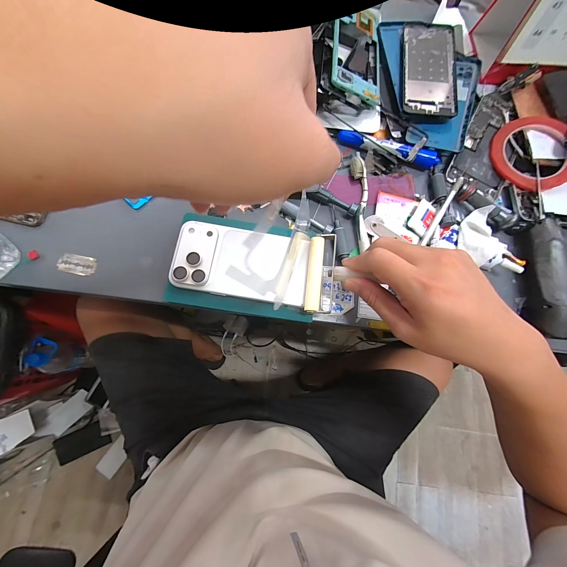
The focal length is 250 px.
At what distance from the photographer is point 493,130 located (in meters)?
0.353

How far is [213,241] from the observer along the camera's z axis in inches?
10.86

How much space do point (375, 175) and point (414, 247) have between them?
0.560 ft

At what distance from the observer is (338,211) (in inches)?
12.70

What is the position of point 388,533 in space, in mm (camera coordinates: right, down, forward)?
(102, 242, 241)

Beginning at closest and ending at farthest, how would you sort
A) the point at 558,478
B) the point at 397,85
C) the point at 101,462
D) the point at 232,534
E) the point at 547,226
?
the point at 232,534
the point at 558,478
the point at 547,226
the point at 397,85
the point at 101,462

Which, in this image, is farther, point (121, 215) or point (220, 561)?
point (121, 215)

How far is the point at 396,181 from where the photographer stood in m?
0.336

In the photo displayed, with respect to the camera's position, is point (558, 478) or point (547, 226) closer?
point (558, 478)

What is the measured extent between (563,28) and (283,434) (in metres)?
0.668

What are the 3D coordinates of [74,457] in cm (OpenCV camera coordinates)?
(-72.6, 60.6, 86.3)

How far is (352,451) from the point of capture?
1.509 feet

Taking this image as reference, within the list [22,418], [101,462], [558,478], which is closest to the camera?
[558,478]

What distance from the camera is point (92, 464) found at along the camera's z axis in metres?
0.860

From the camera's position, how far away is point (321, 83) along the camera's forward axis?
318 mm

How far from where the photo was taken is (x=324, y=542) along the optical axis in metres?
0.211

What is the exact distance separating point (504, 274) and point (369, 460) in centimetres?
39.9

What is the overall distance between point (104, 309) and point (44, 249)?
234 millimetres

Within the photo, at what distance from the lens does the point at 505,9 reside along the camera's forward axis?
0.345 meters

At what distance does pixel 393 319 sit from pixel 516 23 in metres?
0.449

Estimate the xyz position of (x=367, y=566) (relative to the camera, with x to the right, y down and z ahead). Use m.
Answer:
(0.064, 0.218, 0.191)

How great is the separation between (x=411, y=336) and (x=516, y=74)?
0.439 m

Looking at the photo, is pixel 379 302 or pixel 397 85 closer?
pixel 379 302
